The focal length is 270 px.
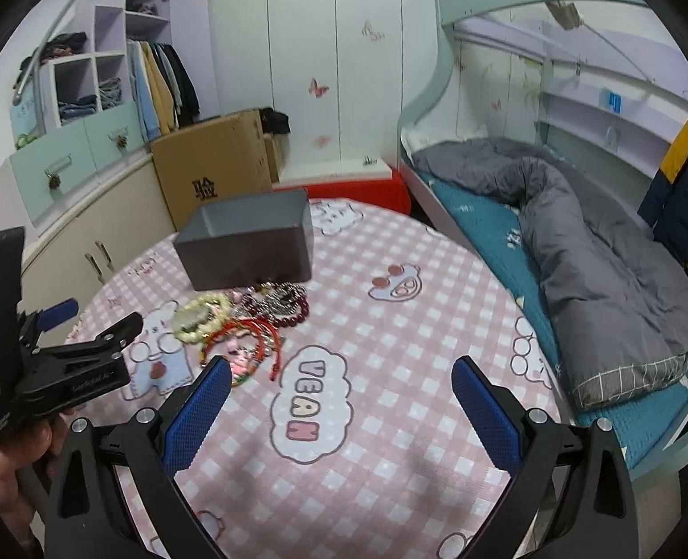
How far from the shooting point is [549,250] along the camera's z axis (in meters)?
0.578

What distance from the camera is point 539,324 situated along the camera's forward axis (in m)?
0.556

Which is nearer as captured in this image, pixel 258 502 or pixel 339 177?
pixel 258 502

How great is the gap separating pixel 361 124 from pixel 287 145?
0.485 m

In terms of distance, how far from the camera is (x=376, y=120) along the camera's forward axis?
4.966 ft

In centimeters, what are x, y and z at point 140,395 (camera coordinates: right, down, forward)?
(-18.5, 10.6, 18.3)

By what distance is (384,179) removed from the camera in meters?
1.444

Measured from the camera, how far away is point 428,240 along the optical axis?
1.107ft

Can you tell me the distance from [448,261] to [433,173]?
1136 mm

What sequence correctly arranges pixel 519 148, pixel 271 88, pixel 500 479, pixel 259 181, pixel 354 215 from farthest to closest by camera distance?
pixel 271 88, pixel 519 148, pixel 259 181, pixel 354 215, pixel 500 479

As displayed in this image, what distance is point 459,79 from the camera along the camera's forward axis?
1.310 m

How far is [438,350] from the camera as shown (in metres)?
0.215

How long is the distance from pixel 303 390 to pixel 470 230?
34.94 inches

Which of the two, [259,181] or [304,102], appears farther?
[304,102]

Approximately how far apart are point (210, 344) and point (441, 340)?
0.207m

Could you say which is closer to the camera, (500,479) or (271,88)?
(500,479)

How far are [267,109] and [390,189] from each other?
806 mm

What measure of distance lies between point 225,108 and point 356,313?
1722mm

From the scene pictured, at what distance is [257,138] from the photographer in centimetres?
107.9

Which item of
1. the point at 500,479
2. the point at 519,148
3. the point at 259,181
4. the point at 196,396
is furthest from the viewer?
the point at 519,148

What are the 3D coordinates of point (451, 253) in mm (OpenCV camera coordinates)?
(130, -32, 315)

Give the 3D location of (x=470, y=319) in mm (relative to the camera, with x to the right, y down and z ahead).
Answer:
(118, 37, 237)

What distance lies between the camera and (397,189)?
1472 millimetres
